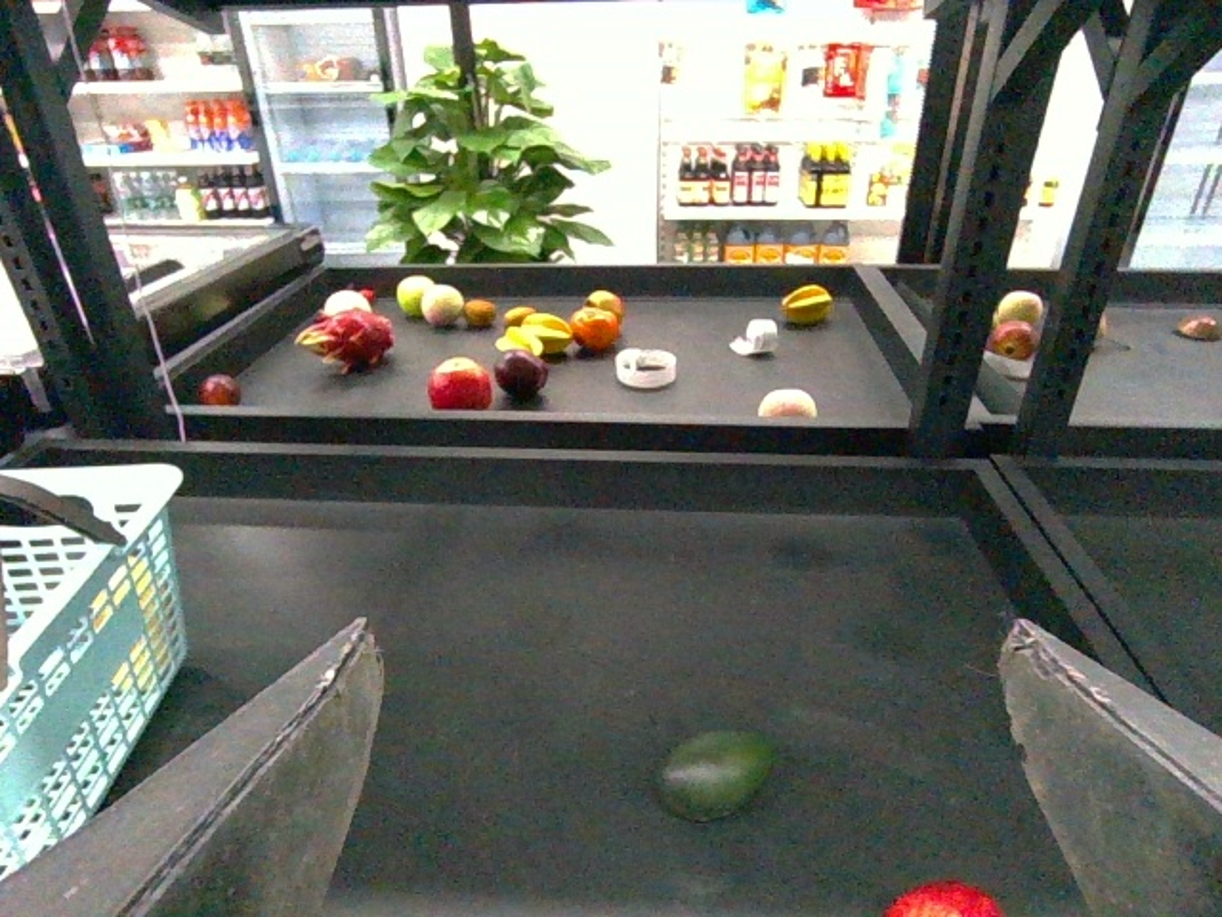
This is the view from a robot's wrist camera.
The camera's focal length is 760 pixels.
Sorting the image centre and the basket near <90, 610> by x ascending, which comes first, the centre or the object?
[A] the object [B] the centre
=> [A] the object
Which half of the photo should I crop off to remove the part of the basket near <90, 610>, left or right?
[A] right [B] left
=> [B] left
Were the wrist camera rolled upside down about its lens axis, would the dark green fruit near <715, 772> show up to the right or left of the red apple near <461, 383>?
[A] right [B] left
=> [B] left
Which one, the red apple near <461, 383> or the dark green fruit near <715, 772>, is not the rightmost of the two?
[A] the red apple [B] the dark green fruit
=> [A] the red apple
